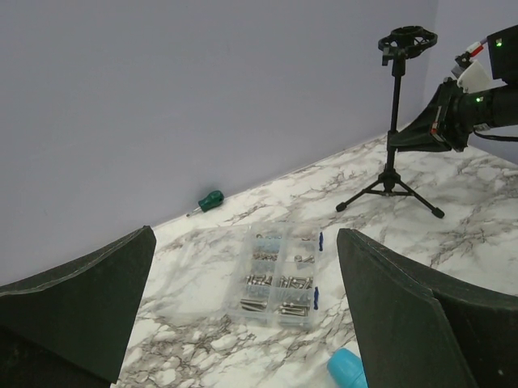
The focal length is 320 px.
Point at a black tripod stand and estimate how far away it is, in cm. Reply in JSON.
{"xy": [407, 42], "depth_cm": 50.4}
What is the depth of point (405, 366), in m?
0.082
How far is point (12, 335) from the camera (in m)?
0.065
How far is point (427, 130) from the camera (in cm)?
50.3
